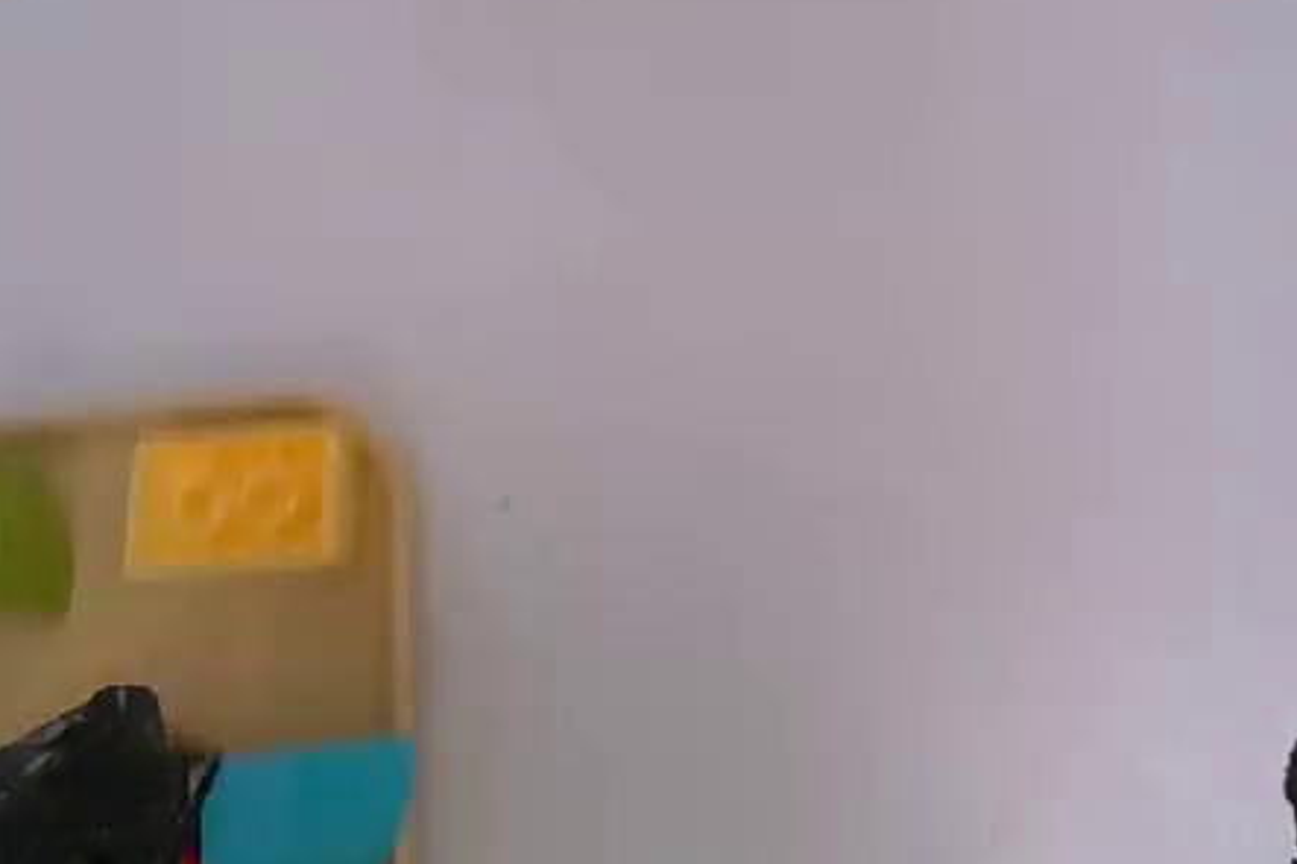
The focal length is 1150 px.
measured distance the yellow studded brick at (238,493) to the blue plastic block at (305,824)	7.7 centimeters
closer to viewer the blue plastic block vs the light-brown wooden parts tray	the blue plastic block
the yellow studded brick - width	3.6 centimeters
